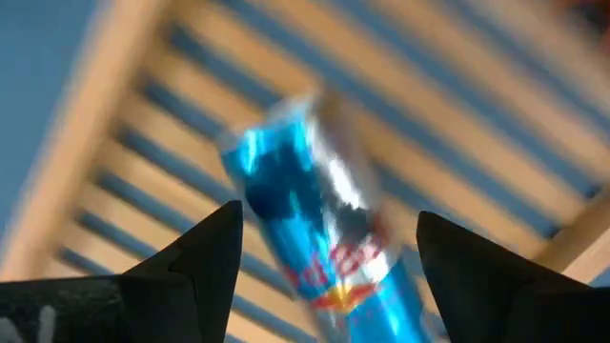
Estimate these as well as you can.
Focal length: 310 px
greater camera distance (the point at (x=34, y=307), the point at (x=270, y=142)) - the point at (x=270, y=142)
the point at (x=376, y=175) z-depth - 155 mm
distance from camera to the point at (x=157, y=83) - 144 mm
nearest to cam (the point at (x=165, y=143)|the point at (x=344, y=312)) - the point at (x=344, y=312)
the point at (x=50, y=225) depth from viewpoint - 154 mm
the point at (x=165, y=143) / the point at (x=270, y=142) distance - 70 mm
